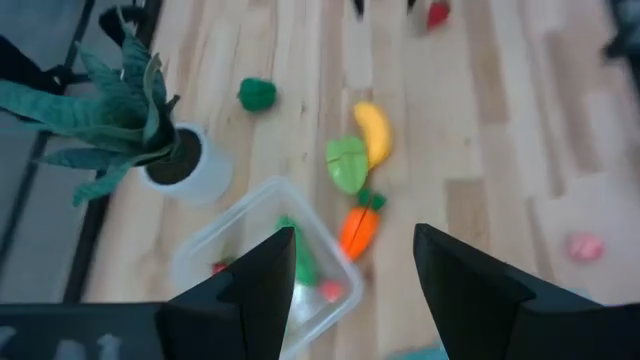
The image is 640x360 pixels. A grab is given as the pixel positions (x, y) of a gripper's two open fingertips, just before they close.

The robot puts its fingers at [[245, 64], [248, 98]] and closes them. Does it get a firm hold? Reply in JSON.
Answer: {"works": false, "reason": "finger_hits_object"}

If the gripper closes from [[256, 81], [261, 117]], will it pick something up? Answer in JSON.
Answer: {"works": true}

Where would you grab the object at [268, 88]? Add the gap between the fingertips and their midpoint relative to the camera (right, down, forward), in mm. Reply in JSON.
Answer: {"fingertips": [[263, 77], [264, 120]], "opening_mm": 77, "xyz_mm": [-88, -128, 485]}

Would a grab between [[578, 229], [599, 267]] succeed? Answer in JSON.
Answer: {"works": true}

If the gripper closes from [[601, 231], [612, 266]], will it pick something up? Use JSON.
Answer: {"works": false, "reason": "slips"}

